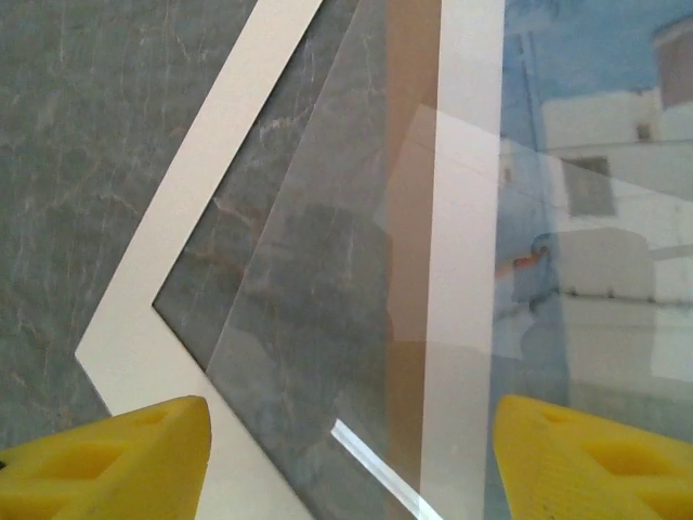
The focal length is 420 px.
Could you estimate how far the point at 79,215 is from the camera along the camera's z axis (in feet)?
0.612

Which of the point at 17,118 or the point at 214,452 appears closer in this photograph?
the point at 214,452

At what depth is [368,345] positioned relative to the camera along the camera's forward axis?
0.385 ft

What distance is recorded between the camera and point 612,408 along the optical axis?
9.1cm

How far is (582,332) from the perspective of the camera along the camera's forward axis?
9.4 centimetres

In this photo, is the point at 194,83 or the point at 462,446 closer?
the point at 462,446

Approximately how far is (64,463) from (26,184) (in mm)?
194

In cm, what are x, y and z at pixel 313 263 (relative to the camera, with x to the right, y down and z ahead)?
(-1.1, 0.2, 12.8)

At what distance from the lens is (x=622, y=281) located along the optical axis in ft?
0.300

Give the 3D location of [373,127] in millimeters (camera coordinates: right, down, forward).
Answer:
(6, -37, 121)

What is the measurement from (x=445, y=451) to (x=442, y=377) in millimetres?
18

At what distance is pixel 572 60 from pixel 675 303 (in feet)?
0.193

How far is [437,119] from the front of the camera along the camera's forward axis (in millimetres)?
112

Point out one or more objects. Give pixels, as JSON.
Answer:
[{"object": "clear sheet", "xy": [314, 325]}]

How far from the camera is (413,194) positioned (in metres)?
0.115

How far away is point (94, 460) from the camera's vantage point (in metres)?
0.072

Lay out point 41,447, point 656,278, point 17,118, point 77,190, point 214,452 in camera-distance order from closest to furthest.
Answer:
point 41,447 < point 656,278 < point 214,452 < point 77,190 < point 17,118

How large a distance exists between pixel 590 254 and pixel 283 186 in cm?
8.8
